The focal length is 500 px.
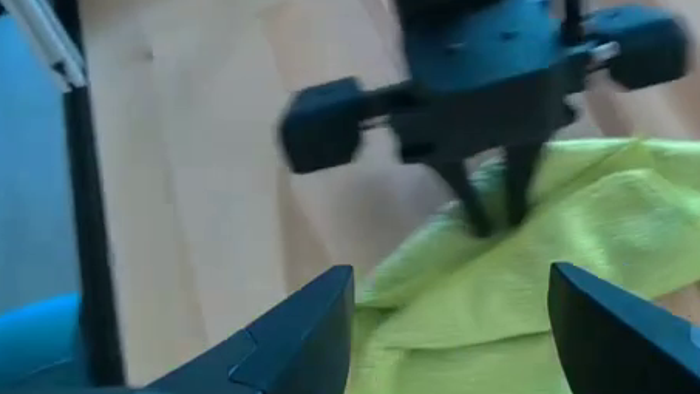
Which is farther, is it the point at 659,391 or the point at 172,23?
the point at 172,23

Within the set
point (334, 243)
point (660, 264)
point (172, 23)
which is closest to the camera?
point (660, 264)

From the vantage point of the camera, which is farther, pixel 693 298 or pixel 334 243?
pixel 334 243

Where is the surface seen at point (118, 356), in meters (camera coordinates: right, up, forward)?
(-0.137, -0.095, 0.313)

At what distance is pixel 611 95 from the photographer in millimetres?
301

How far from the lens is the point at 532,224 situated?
0.853 ft

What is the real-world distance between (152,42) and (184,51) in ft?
0.10

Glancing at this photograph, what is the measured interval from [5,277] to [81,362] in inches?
47.90

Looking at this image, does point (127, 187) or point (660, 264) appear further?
point (127, 187)

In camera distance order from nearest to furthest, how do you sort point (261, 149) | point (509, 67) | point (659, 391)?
point (659, 391) < point (509, 67) < point (261, 149)

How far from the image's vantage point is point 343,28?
37.1cm

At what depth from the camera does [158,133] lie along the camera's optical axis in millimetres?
374

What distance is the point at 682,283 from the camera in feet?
0.79

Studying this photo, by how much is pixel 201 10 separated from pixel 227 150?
0.13 m

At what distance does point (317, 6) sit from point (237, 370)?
0.36 metres

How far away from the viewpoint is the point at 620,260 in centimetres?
24.5

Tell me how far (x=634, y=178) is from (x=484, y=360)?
4.89 inches

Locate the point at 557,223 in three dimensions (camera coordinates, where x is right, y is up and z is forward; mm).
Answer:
(110, -14, 257)

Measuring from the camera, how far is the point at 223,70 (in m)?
0.38

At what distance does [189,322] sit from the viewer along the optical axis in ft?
1.02

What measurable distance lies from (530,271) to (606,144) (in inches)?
3.14

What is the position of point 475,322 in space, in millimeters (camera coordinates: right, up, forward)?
(65, -65, 254)

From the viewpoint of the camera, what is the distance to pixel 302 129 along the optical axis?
225mm
